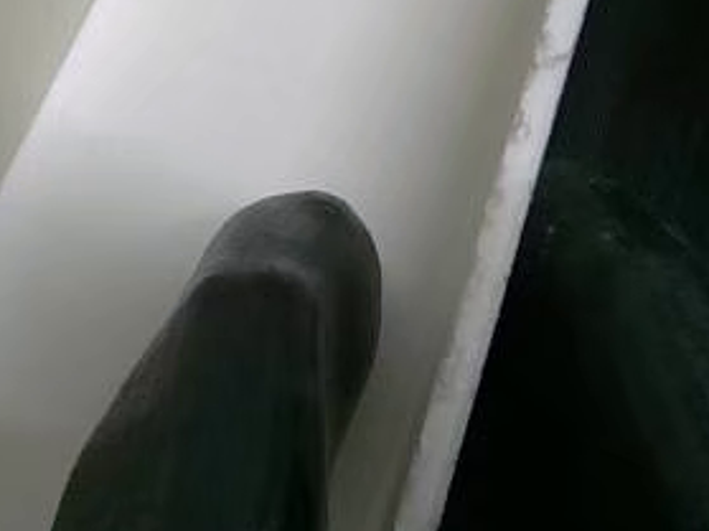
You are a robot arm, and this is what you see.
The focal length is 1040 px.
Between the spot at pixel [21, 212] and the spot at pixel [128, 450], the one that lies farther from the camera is the spot at pixel [21, 212].
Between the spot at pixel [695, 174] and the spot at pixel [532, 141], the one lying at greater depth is the spot at pixel [695, 174].
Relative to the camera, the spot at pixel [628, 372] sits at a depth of 2.7 inches.
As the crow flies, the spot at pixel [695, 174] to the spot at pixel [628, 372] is 2.5 inches.
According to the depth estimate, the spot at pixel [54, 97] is 5.8 inches from the camera.
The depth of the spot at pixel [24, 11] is 5.4 inches.
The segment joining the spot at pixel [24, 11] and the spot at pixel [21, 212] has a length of 1.1 inches.
